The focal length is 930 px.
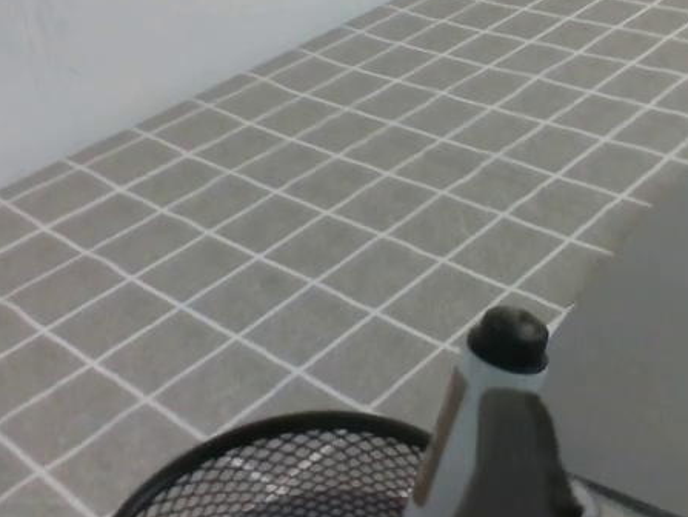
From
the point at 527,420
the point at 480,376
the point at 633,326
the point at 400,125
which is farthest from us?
the point at 400,125

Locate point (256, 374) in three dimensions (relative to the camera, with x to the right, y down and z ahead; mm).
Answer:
(-36, 48, 384)

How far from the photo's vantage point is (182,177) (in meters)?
0.528

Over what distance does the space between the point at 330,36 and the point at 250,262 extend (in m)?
0.271

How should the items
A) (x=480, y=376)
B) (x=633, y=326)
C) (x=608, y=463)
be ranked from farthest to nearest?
(x=633, y=326) → (x=608, y=463) → (x=480, y=376)

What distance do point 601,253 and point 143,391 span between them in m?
0.210

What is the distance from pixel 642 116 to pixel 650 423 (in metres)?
0.239

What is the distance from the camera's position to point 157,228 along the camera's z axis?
1.598 ft

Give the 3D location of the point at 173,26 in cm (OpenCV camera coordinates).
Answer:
(-10.5, -14.3, 58.3)

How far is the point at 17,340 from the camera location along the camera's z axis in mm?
425

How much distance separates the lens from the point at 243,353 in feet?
1.302

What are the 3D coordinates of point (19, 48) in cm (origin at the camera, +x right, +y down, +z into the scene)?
(-17.6, -11.4, 51.9)

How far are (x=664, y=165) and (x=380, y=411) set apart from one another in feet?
0.717

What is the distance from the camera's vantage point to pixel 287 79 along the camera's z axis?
617 mm

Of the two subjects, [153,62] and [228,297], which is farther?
[153,62]

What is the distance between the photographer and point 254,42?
63.1cm

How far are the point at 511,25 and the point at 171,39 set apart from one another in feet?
0.759

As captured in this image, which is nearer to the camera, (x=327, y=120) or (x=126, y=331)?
(x=126, y=331)

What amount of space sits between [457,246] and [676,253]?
9.8 cm

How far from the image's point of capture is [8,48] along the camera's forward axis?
51.4 centimetres

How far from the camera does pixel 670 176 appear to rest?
18.37 inches

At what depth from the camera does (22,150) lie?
1.779 ft
